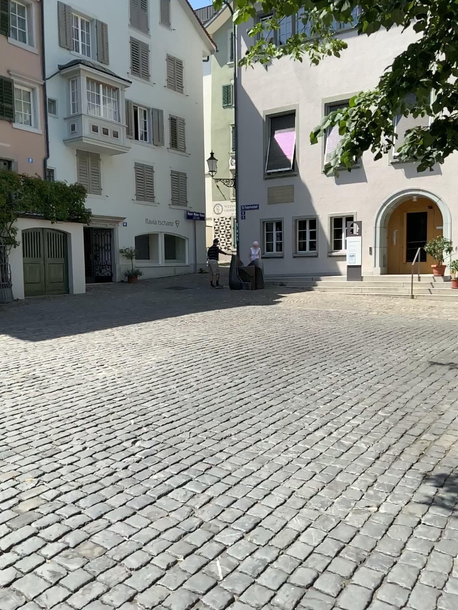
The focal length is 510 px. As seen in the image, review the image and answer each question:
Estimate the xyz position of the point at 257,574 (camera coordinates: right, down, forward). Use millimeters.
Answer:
(130, 1275, 2391)

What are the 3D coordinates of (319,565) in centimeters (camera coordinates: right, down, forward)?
(43, 127, 246)

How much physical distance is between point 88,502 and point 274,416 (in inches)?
78.1

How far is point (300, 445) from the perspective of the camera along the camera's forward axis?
3.94 meters

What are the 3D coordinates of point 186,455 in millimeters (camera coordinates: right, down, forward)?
(-330, 1144, 3828)

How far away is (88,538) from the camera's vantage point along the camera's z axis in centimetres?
272

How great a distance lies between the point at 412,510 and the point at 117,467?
1995 mm

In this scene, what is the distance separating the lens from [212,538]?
2691mm

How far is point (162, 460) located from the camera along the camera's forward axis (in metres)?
3.76

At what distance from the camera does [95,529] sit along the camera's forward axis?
2.82 m

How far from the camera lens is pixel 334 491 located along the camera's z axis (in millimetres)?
3172

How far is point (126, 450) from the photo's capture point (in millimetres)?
3947

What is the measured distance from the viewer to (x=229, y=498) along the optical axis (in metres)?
3.12

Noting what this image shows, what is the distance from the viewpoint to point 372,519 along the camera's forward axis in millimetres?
2830
